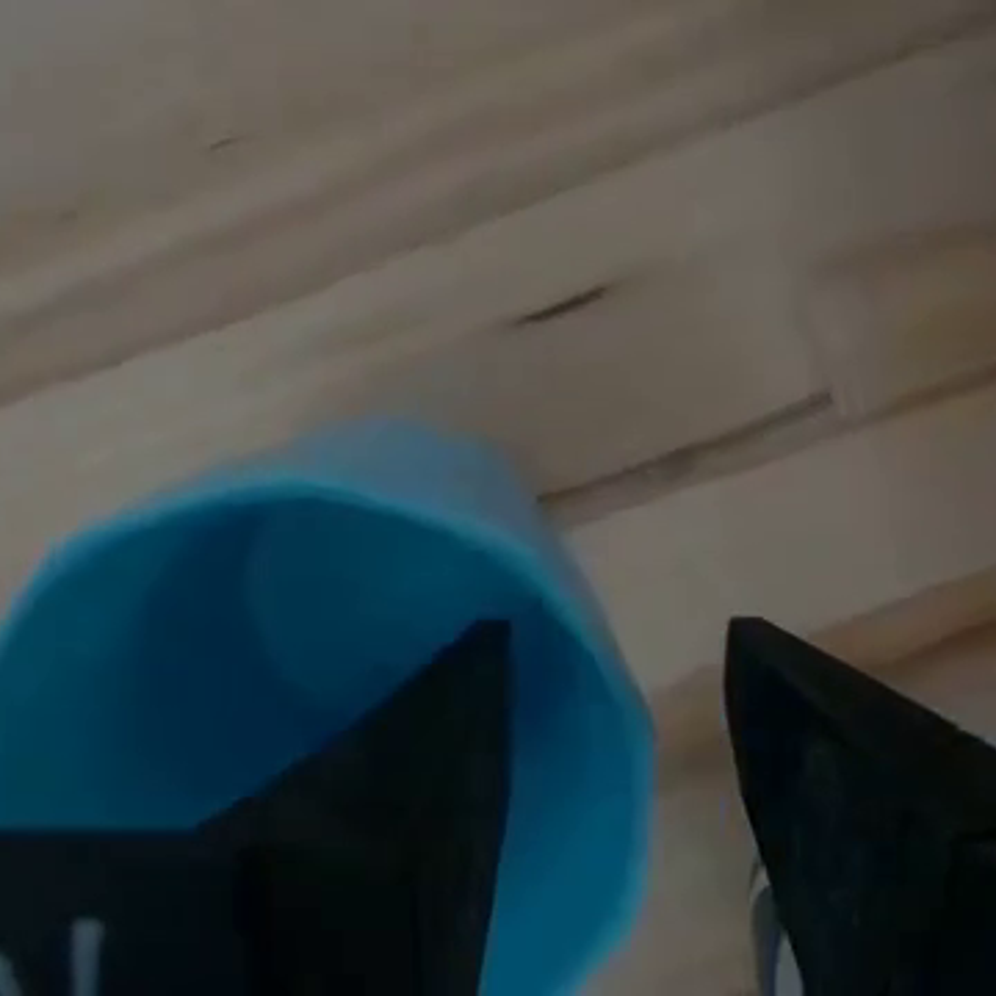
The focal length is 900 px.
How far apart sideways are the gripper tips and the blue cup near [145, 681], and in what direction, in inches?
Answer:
left by 2.9 in
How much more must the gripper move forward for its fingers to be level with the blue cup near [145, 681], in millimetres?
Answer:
26 mm
